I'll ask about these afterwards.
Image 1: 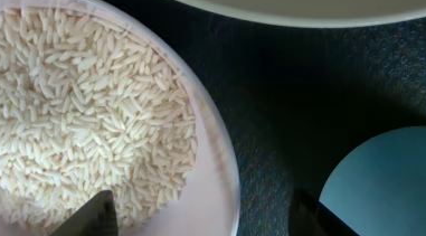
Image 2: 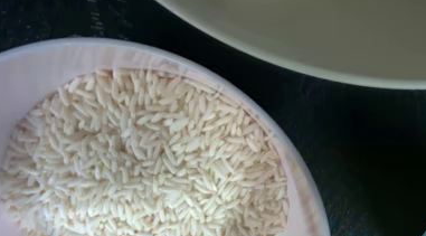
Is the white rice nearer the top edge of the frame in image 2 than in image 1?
No

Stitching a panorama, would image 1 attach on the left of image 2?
No

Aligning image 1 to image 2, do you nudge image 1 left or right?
Right

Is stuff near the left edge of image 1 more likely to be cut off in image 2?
No

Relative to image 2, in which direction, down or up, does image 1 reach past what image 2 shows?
Down

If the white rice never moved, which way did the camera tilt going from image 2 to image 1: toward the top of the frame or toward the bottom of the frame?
Toward the bottom of the frame

